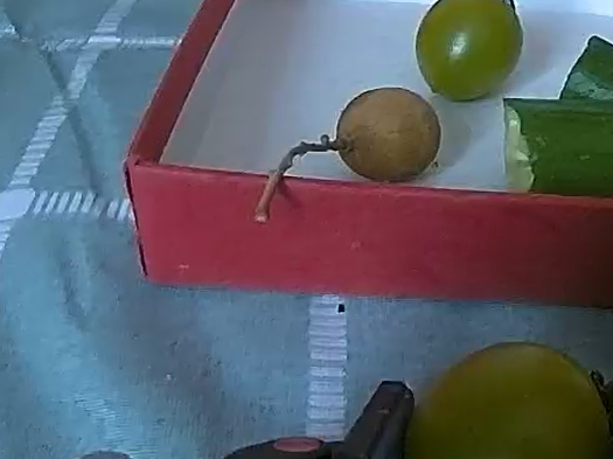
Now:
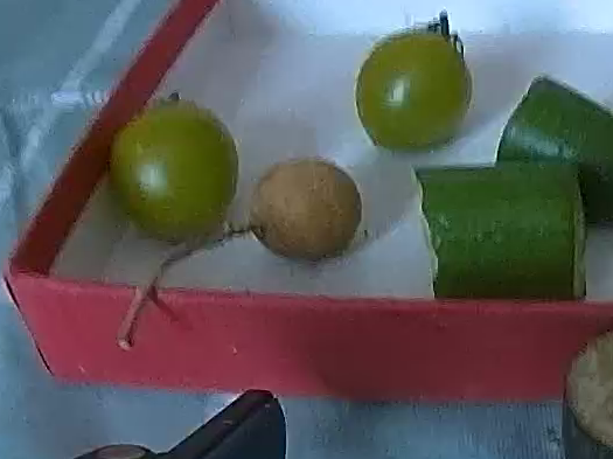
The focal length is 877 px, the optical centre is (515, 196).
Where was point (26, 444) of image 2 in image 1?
[125, 346]
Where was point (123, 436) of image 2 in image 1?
[228, 331]
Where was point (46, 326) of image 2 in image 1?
[157, 219]
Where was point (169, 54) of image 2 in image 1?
out of view
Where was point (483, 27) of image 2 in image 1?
hidden
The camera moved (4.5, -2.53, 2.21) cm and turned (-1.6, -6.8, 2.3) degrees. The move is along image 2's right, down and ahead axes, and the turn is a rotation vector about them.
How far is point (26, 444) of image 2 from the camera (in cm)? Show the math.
Same point in image 1: (125, 346)
Lens distortion: too large to triangulate
Estimated depth: about 16.7 cm
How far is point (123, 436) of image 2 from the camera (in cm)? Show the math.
Same point in image 1: (228, 331)
Lens distortion: too large to triangulate
Estimated depth: about 17.2 cm
